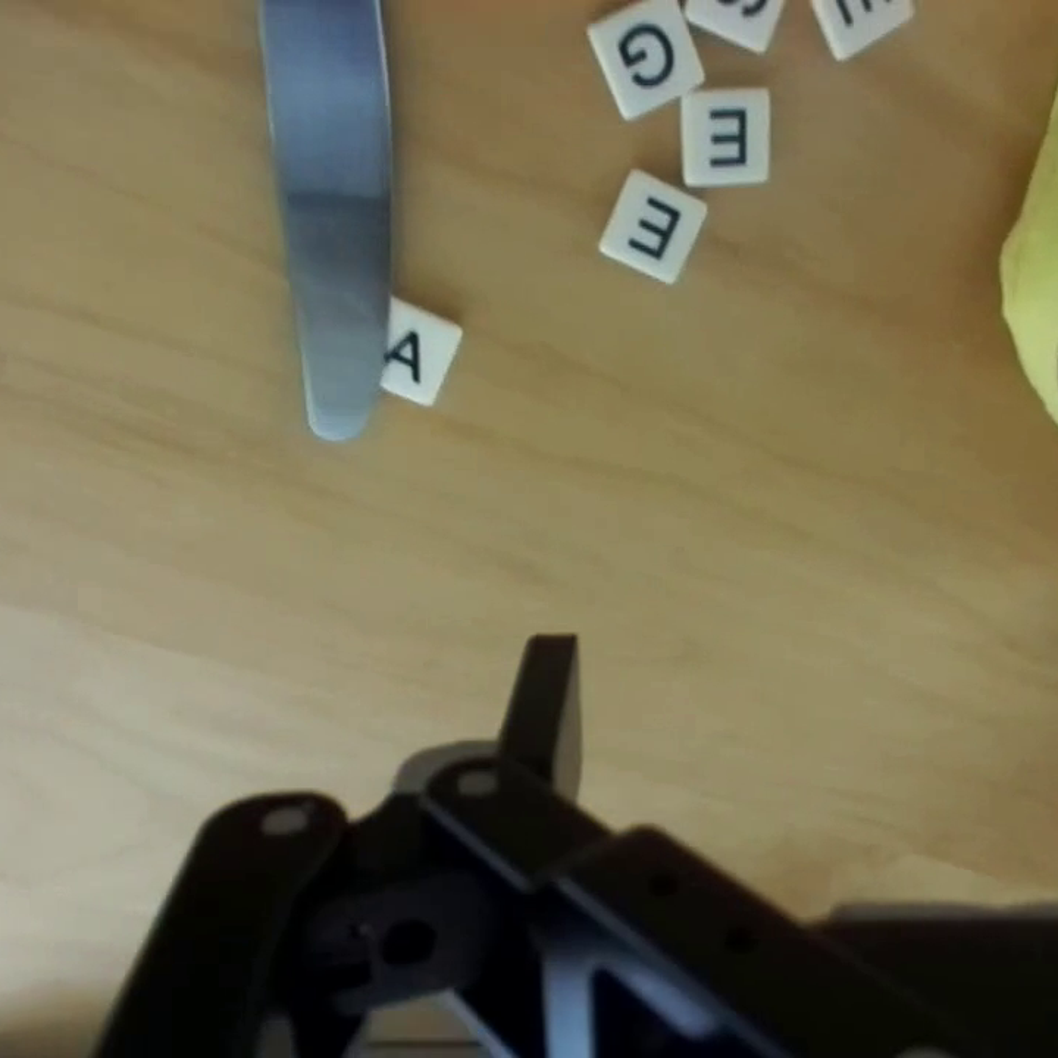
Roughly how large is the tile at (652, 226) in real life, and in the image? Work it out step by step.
Real size ~ 1.9 cm
Edges: (634, 268), (672, 185)
Size in the image = sqrt((672 - 634)**2 + (268 - 185)**2) = 91 px
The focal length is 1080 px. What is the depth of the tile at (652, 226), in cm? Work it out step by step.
Depth = focal length * real size / size in the image = 1080 * 1.9 / 91 = 22.5 cm
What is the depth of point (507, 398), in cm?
24.4
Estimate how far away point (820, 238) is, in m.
0.24
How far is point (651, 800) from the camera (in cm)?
30.6
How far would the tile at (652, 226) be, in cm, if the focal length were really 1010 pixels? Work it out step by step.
Depth = focal length * real size / size in the image = 1010 * 1.9 / 91 = 21.1 cm
